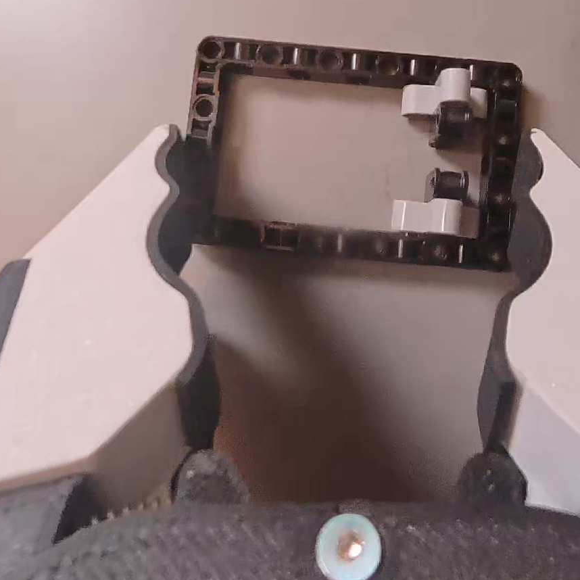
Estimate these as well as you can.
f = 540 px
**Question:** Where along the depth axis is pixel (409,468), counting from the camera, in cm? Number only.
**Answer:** 15.4

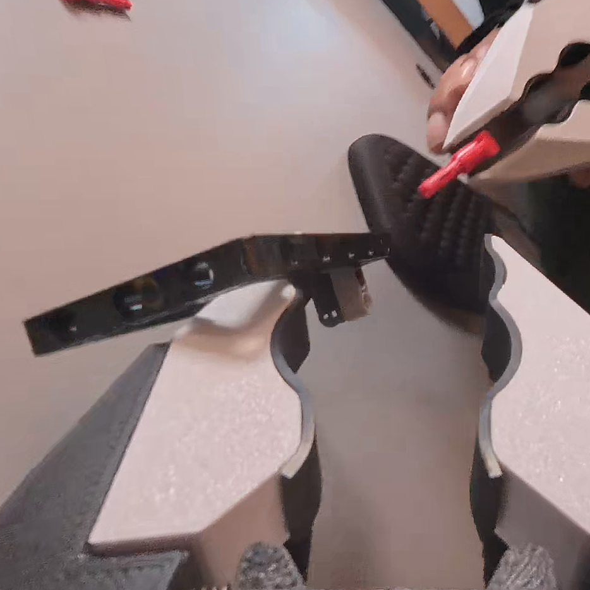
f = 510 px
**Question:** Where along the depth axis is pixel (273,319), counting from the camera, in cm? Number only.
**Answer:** 10.2

